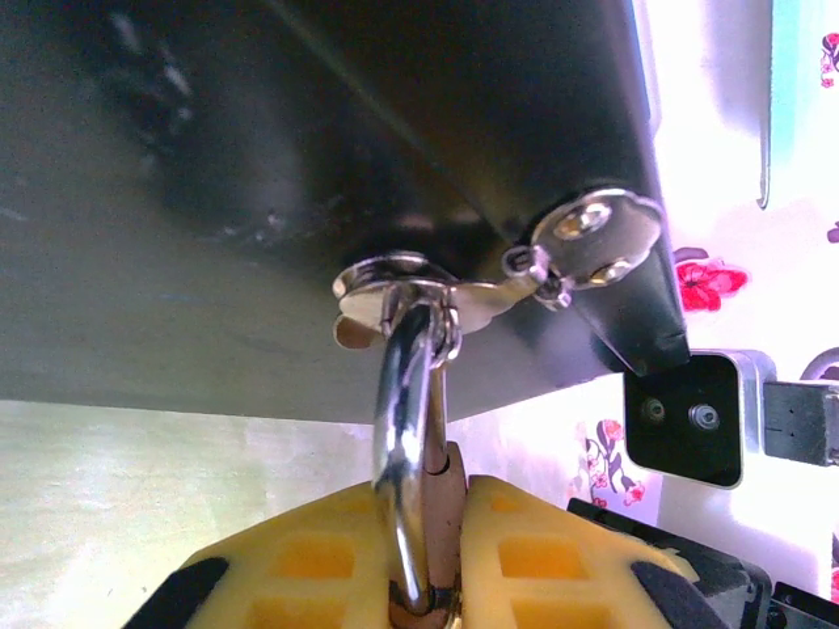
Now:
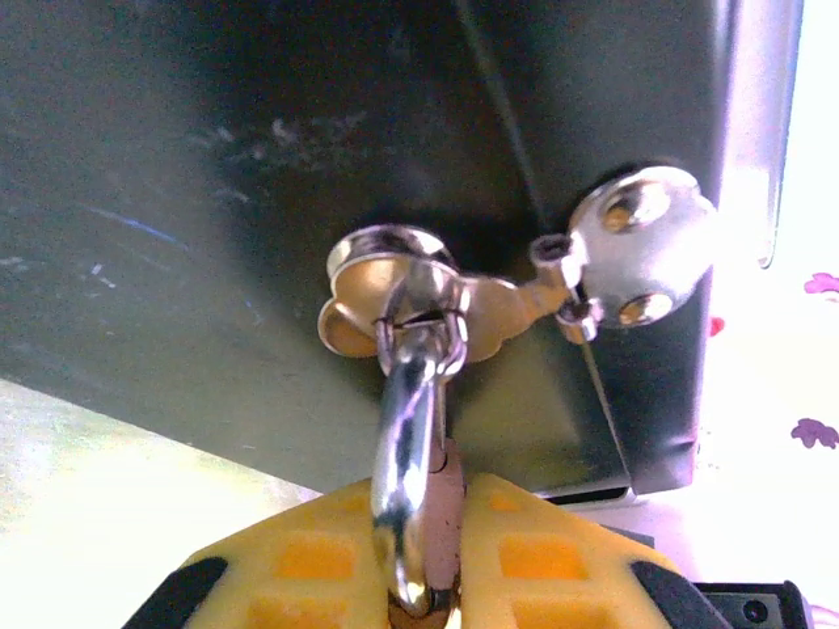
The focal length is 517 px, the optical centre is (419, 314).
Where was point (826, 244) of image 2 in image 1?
out of view
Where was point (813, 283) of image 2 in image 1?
[837, 232]
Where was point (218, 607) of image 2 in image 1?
on the gripper
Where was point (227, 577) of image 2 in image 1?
on the gripper
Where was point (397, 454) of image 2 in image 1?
moved
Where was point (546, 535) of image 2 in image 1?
on the gripper
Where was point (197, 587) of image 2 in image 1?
on the gripper
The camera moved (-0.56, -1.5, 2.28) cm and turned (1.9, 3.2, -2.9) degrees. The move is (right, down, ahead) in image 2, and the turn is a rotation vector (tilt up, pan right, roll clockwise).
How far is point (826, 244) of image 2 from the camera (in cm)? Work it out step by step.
Match in image 1: out of view, so can't triangulate
Depth ≈ 58.5 cm
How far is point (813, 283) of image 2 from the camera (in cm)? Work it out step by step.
Match in image 1: (837, 232)
Lens distortion: small
With the camera's turn undone = (837, 232) rotated by (-1.9, -3.2, 2.9) degrees = (793, 272)
Parallax in x = 793 - 813 = -20 px
Pixels from centre = 793 - 419 = 374 px
Depth = (focal length * move right - pixels from centre * move ahead) / parallax = (517 * (-0.56) - 374 * 2.28) / (-20) = (-289.52 - 852.72) / (-20) = -1142.24 / (-20) = 57.1 cm
